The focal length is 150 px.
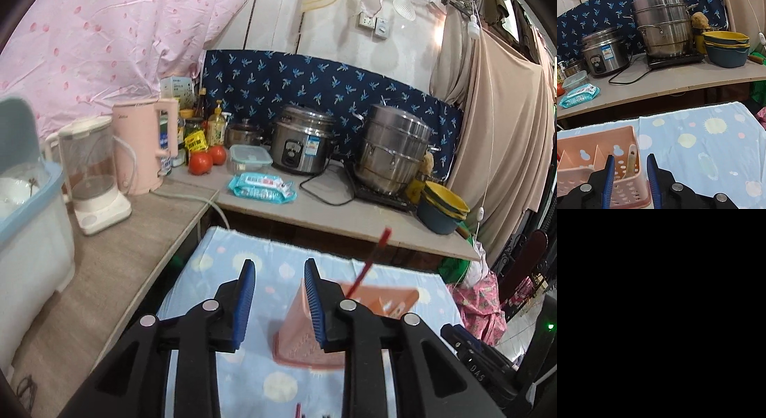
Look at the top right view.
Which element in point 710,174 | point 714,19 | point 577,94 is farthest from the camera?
point 714,19

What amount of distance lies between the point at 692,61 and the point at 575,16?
0.85m

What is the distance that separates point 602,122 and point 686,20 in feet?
2.01

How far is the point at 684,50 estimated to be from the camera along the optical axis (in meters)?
0.69

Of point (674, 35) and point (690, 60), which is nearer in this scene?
point (674, 35)

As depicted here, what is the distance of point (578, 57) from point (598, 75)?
416mm

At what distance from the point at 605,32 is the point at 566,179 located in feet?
2.44

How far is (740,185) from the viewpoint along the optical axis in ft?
0.73

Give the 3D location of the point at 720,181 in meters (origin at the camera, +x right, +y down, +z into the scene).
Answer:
(0.122, 0.140, 0.242)

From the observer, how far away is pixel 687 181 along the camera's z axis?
252mm

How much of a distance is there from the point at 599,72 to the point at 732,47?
0.68m

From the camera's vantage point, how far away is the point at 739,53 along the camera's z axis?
0.56 metres

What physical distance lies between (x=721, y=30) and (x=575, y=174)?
1.05 meters

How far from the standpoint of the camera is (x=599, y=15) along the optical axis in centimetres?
81.7

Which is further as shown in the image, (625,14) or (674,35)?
(625,14)

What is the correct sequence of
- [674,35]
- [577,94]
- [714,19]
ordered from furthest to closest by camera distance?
[714,19]
[674,35]
[577,94]

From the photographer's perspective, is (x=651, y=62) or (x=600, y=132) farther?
(x=651, y=62)

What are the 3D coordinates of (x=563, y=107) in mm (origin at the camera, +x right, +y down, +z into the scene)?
(-447, 5, 574)

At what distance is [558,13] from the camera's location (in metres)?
0.81

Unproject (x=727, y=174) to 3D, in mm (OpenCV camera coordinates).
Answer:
(140, 131, 252)

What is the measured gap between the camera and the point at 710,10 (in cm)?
80.3

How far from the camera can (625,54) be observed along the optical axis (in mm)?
805

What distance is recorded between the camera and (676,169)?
0.917 feet
